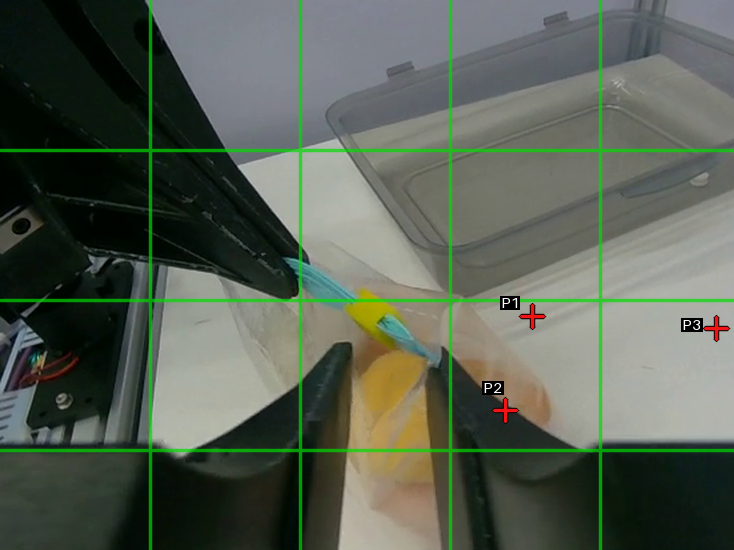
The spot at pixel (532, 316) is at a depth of 0.439 meters.
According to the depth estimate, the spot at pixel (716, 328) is 0.394 meters from the camera.
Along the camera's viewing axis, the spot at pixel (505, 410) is 0.094 meters out.
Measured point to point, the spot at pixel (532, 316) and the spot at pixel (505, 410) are 0.364 meters apart.
